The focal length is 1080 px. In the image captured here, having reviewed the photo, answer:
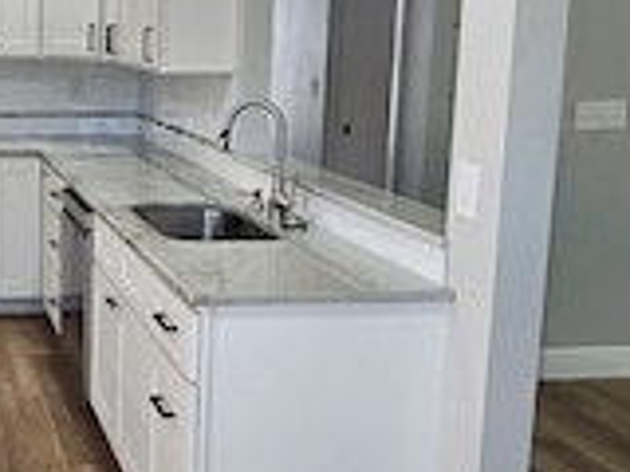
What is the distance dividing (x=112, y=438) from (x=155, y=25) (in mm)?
1691

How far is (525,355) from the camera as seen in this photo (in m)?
2.70

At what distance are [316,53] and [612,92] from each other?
224cm

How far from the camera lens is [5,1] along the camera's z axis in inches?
207

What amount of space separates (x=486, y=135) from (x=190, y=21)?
194 cm

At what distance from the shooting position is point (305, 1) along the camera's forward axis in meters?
6.86

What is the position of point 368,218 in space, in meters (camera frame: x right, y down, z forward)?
(0.12, -0.05, 3.23)

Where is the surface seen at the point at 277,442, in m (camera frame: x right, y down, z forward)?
(-0.11, 0.50, 2.74)

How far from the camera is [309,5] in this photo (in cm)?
683

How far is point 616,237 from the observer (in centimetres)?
505

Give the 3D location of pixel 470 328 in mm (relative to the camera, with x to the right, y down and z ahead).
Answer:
(325, 211, 2739)

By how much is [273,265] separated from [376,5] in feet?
12.2

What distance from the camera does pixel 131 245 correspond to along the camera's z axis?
322 cm

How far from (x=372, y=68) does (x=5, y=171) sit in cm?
231

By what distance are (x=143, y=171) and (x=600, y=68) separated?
187 centimetres

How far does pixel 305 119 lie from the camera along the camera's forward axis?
22.7ft

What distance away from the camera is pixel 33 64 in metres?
5.67

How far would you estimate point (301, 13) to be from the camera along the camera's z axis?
22.6ft
